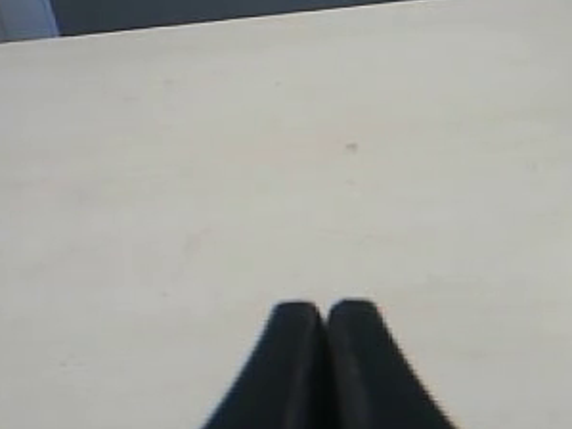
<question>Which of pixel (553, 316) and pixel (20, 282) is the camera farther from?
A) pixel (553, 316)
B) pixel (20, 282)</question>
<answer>B</answer>
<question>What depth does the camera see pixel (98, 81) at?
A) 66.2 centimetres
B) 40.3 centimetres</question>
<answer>A</answer>
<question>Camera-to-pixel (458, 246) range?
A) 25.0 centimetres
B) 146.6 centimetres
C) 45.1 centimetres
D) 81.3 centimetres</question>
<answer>C</answer>
